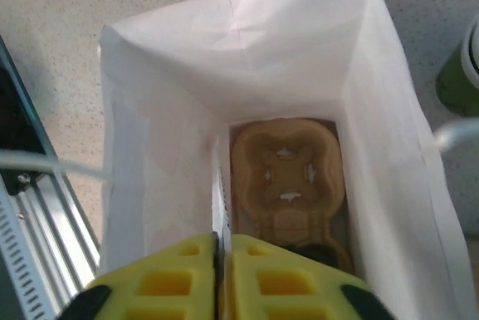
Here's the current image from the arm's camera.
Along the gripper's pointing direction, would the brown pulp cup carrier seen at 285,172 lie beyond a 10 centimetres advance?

yes

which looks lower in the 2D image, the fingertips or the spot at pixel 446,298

the spot at pixel 446,298

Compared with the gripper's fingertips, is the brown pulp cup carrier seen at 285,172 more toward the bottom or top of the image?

top

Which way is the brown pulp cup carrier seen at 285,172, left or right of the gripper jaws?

right

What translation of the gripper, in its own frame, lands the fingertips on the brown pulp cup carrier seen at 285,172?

right by 7.2 centimetres, down by 12.9 centimetres and forward by 23.4 centimetres

